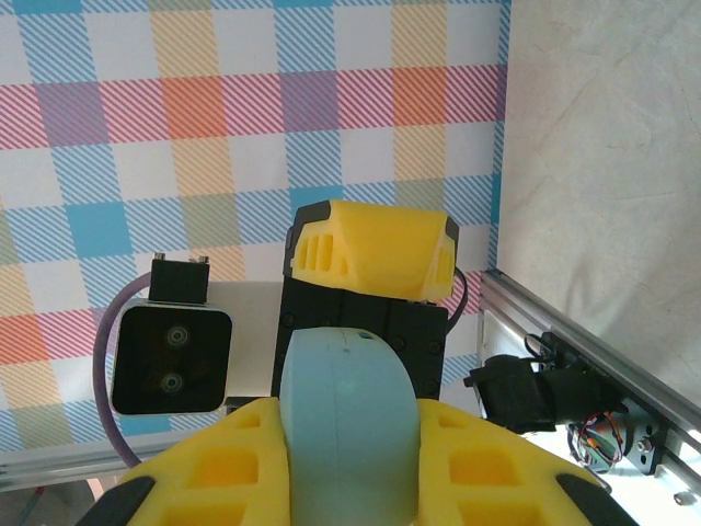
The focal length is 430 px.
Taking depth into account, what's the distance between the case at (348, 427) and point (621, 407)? Straight line: 48.9 centimetres.
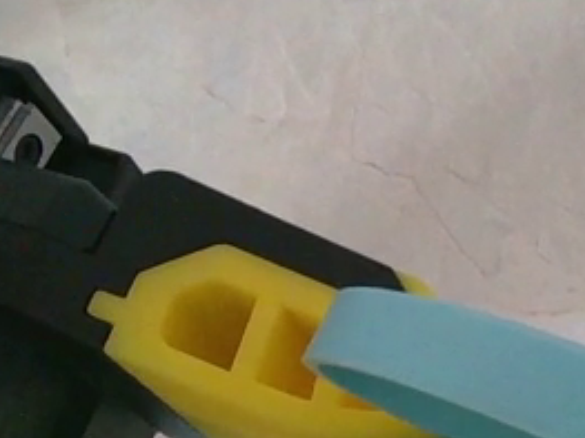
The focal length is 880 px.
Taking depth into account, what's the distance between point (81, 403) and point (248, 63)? Straight line: 34.7 centimetres.
